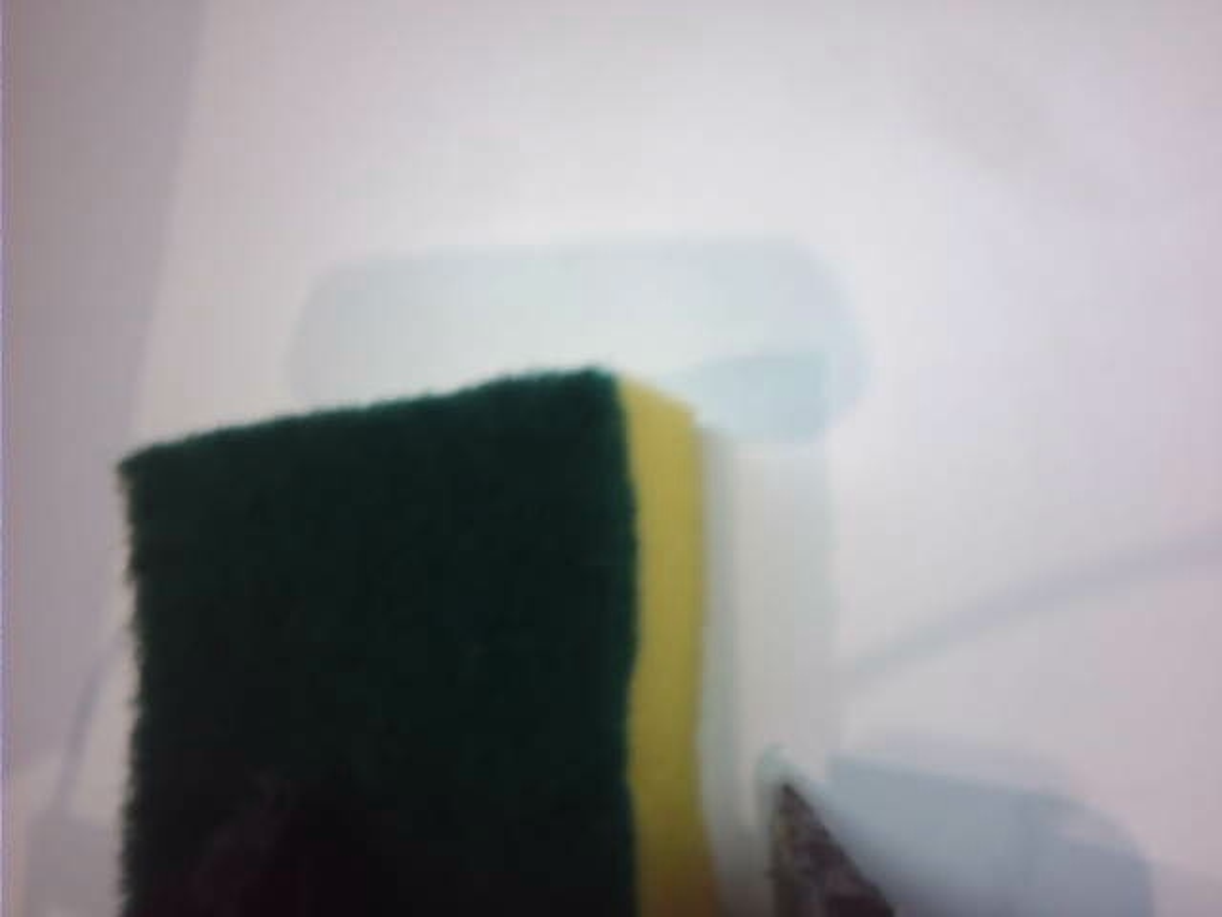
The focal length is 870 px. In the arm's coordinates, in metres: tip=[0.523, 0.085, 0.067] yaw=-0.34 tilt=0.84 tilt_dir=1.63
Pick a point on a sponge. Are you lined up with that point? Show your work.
Sponge: pixel (417, 616)
Going straight down, the gripper lands at: (540, 793)
Gap right in the image ≈ -0.010 m
Gap up in the image ≈ 0.019 m
Image right, in the arm's axes = (cos(yaw), sin(yaw)) = (cos(-0.34), sin(-0.34)) = (0.943, -0.333)
Image up, in the arm's axes = (-sin(yaw), cos(yaw)) = (0.333, 0.943)
Move = gap right * image right + gap up * image up = -0.010 * (0.943, -0.333) + 0.019 * (0.333, 0.943) = (-0.003, 0.021) m
Goal = tip + move = (0.523, 0.085) + (-0.003, 0.021) = (0.520, 0.106) m
Distance to move = sqrt((-0.003)^2 + 0.021^2) = 0.021 m
Lined up (within 0.02 m)? 0.021 >= 0.02, so no
